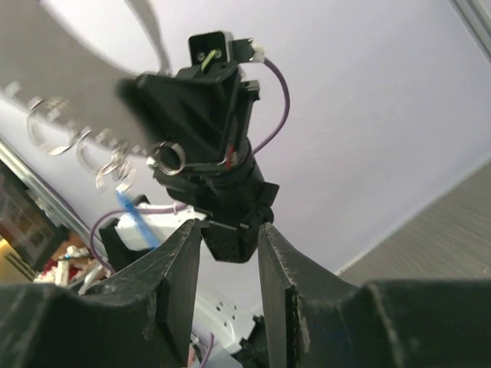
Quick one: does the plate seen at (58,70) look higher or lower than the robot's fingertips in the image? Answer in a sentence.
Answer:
In the image, the plate seen at (58,70) appears higher than the robot's fingertips.
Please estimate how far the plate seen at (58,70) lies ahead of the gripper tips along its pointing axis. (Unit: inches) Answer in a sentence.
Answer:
For the fingertips to be even with the plate seen at (58,70), the arm must advance 2.2 in.
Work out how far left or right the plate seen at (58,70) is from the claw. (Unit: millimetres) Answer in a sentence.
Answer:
The left/right gap between the gripper fingers and the plate seen at (58,70) measures 77 mm left.
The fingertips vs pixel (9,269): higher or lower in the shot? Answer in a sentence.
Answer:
The fingertips are higher in the shot.
